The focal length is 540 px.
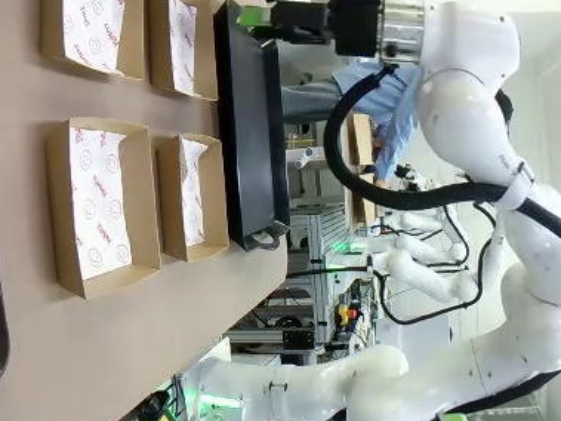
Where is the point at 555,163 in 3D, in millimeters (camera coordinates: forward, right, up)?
(4399, 2472, 461)

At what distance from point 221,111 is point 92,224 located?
36.6 centimetres

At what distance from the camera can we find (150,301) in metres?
0.56

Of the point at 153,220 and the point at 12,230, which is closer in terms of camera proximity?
the point at 12,230

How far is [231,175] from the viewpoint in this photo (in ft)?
2.58

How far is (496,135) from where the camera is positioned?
57.7 cm

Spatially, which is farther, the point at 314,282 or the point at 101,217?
the point at 314,282

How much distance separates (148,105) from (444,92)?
13.31 inches

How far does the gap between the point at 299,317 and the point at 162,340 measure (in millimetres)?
2084

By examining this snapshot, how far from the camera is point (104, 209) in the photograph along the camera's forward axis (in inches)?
19.09

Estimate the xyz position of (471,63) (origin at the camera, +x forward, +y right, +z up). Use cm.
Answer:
(60.8, 22.9, 18.2)

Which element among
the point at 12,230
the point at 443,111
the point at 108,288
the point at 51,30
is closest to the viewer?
the point at 12,230

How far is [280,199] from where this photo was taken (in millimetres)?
1037

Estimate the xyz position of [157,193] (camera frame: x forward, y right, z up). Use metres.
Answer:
(0.592, -0.138, 0.020)

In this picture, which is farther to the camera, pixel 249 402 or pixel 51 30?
pixel 249 402

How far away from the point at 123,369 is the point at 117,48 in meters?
0.32

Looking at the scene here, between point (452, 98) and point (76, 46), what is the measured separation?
0.41 m

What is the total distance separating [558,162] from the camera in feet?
14.16

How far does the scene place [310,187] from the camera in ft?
10.76

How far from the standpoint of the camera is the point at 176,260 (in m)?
0.63

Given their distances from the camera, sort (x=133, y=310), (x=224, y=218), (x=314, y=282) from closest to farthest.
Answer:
1. (x=133, y=310)
2. (x=224, y=218)
3. (x=314, y=282)

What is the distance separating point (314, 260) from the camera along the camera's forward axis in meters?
2.49

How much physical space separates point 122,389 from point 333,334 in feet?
7.14
